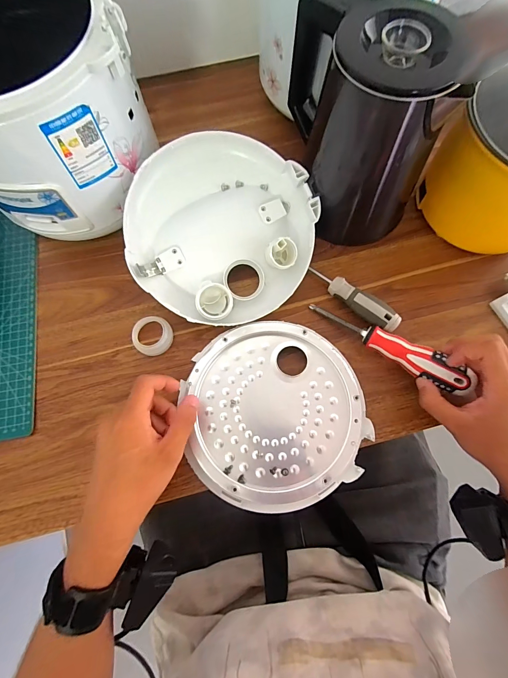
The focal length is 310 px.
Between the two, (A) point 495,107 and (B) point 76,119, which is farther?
(A) point 495,107

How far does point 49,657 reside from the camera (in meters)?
0.24

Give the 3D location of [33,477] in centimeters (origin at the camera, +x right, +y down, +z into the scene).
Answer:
(-23.4, 14.8, 32.6)

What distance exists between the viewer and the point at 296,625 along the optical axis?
28.9cm

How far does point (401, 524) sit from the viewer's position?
0.42m

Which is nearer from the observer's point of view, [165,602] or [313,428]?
[313,428]

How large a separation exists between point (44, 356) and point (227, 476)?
0.842ft

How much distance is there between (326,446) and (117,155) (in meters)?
0.36

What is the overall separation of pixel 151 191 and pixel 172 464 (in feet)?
0.94

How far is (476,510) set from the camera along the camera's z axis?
11.42 inches

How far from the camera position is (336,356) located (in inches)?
13.29

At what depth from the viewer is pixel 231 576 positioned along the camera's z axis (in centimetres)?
38.4

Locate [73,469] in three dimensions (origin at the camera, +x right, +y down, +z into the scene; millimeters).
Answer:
(-193, 140, 329)

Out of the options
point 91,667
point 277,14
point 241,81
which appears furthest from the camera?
point 241,81

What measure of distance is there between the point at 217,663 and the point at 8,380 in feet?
1.17

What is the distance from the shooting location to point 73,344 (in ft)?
1.21

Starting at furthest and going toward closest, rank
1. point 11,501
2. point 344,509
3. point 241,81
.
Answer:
point 241,81 > point 344,509 > point 11,501

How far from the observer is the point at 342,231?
41.2 centimetres

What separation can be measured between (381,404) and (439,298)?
0.15m

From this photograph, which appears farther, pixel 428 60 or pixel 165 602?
pixel 165 602

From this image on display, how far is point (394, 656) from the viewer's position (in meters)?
0.26

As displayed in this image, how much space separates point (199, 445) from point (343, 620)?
21.7 centimetres

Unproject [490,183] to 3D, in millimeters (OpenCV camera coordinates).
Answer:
(228, -149, 304)
